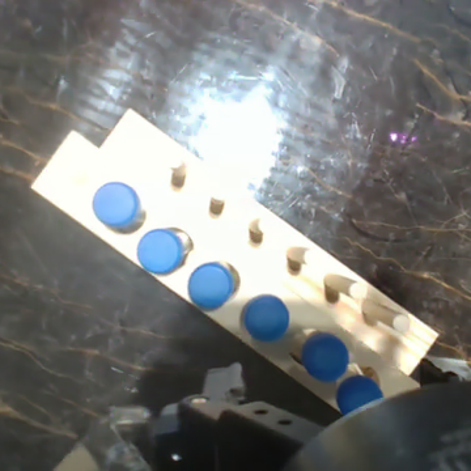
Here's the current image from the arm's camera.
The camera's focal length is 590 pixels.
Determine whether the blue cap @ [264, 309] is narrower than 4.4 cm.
Yes.
